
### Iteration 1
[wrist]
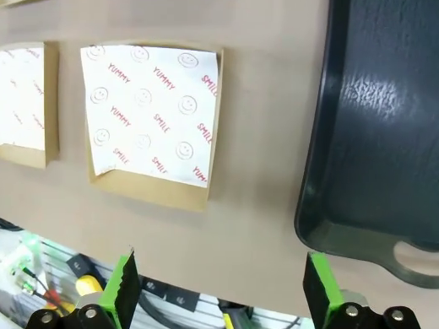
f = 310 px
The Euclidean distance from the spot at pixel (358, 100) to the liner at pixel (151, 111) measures 189 mm.

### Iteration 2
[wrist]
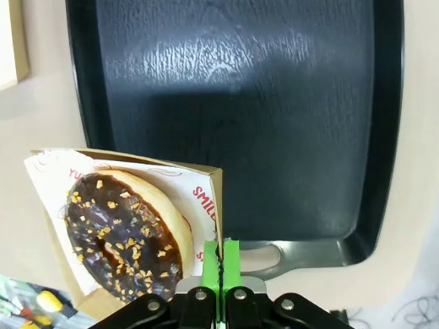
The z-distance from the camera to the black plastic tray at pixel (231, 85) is 263 mm.
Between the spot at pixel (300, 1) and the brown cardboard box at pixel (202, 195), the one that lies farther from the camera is the spot at pixel (300, 1).
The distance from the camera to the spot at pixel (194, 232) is 158 mm.
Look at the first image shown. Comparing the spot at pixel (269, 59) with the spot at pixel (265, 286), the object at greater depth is the spot at pixel (265, 286).

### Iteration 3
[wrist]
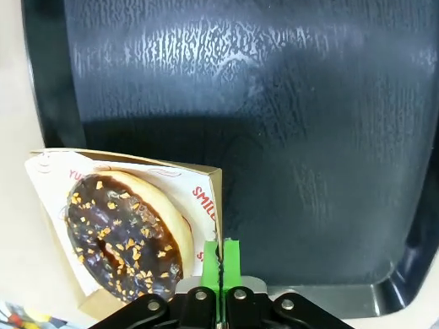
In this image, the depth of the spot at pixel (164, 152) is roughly 206 mm.
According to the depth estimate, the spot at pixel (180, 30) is 169 mm from the camera.

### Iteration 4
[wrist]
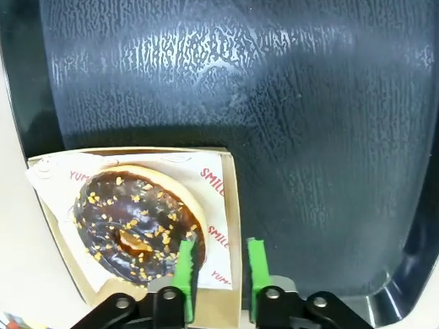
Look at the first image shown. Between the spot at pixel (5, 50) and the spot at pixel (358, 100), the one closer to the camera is the spot at pixel (358, 100).

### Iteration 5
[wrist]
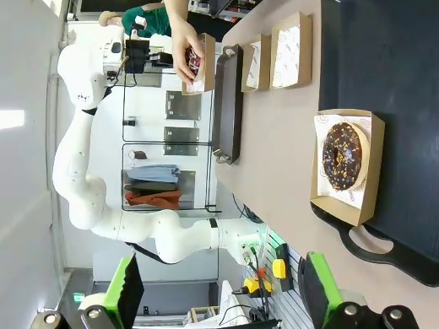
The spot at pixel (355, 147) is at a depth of 363 mm.
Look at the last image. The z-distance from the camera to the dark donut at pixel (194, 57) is 707 mm.
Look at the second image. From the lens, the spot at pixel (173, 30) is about 249 mm away.

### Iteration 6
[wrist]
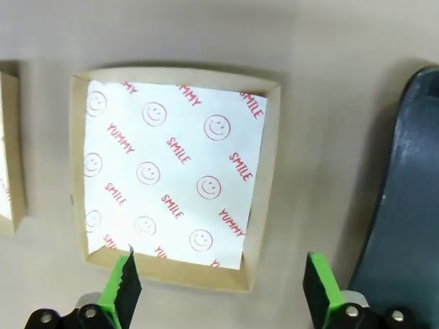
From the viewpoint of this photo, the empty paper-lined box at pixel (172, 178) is 215 mm away.
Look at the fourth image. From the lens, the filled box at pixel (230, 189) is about 167 mm away.
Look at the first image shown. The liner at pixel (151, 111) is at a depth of 289 mm.
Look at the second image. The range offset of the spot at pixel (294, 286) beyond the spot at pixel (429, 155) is 85 mm.
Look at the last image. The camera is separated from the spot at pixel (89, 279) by 261 mm.
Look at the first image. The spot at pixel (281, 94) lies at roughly 253 mm from the camera.
